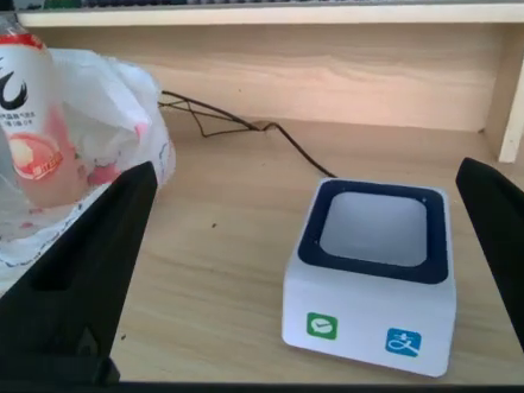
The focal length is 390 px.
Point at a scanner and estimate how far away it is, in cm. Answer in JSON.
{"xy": [371, 277], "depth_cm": 21.0}
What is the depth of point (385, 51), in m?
0.515
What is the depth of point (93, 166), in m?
0.465
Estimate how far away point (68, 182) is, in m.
0.404
